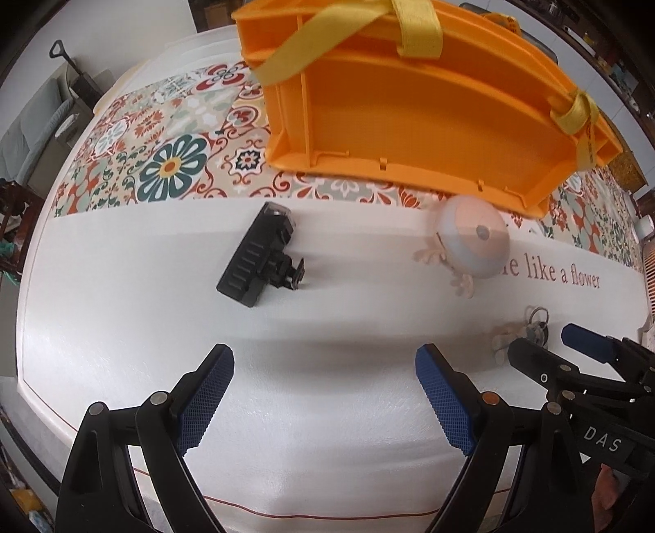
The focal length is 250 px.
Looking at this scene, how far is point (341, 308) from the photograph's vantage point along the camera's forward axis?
176 mm

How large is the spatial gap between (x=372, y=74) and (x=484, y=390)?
236 millimetres

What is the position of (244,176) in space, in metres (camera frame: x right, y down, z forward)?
(-0.073, -0.093, 0.206)

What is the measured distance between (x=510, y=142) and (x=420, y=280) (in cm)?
13.5

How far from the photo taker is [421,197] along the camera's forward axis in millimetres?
202

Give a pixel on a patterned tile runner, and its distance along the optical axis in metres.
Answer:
(164,156), 0.217 metres

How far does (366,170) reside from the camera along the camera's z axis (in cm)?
18.9

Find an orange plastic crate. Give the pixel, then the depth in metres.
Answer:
[430, 107], 0.125 metres

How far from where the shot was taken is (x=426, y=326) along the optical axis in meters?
0.173

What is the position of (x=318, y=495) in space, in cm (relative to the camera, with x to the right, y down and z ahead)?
(-0.4, 16.3, 13.8)

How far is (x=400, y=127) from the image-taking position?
150 mm

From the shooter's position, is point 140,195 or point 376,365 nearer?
point 376,365

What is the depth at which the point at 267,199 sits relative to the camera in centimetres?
19.9

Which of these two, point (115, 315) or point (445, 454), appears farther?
point (115, 315)

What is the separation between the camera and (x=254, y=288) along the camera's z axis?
162 mm

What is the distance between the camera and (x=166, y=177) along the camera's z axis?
0.208 m

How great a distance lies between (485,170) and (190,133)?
0.309m

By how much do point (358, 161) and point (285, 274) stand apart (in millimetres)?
111
